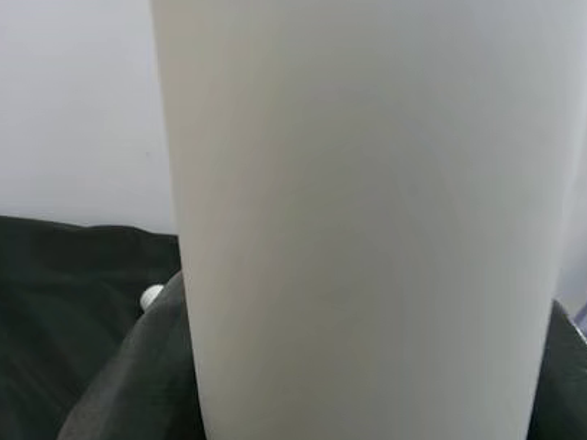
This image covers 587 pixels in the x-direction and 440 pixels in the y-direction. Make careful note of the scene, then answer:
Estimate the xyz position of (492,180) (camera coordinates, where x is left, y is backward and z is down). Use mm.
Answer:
(-20, -59, -4)

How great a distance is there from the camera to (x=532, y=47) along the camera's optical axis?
56 millimetres

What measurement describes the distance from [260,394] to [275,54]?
32 mm

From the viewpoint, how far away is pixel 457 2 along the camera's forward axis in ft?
0.175

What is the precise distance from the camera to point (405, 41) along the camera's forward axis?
54 mm

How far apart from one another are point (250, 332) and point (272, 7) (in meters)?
0.030

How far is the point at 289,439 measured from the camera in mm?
54

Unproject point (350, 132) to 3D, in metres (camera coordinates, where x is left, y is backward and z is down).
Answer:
(-0.006, -0.057, -0.008)

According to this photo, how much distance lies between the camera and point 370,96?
0.056m

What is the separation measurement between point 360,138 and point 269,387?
25 mm

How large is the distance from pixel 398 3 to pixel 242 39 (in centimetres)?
1.5

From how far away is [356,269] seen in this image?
5.8 cm

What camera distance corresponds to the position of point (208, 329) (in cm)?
5.7

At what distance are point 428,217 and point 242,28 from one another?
2.6 cm

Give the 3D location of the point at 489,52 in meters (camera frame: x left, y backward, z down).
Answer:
(-0.018, -0.055, -0.016)

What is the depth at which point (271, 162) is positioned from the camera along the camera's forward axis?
59mm

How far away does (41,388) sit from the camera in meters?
0.373
